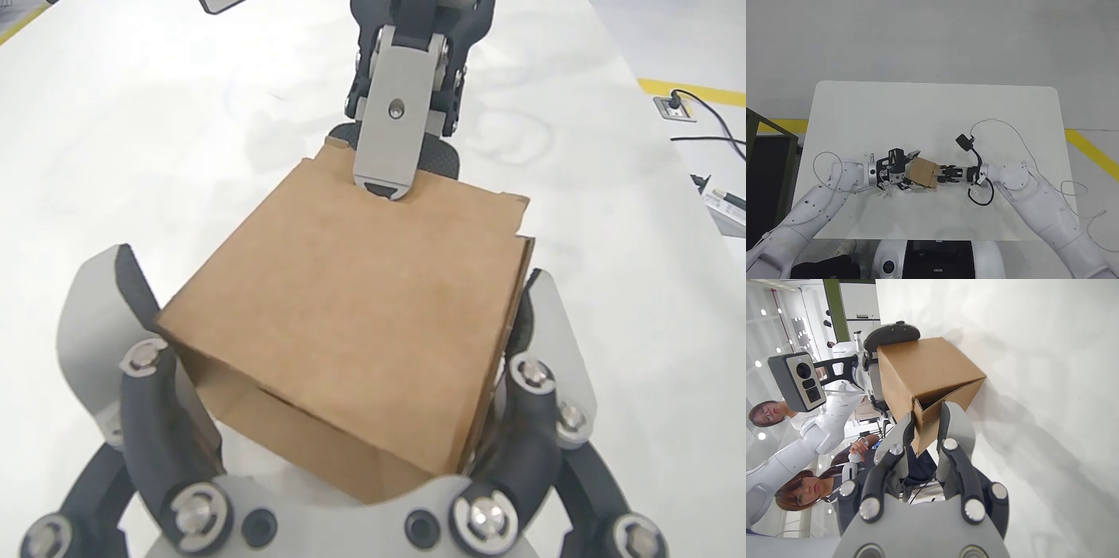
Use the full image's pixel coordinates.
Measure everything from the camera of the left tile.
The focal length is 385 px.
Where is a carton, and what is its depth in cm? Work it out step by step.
Location: (353, 305)
Edge pixels: (196, 274), (497, 366)
Span in pixels = sqrt((497 - 196)^2 + (366 - 274)^2) = 315 px
Real span ≈ 8.4 cm
Depth = focal length * real span / span in pixels = 385 * 8.4 / 315 = 10.3 cm
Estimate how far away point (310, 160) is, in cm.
14.3
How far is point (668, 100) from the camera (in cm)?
127.7
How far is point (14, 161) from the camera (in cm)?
25.2
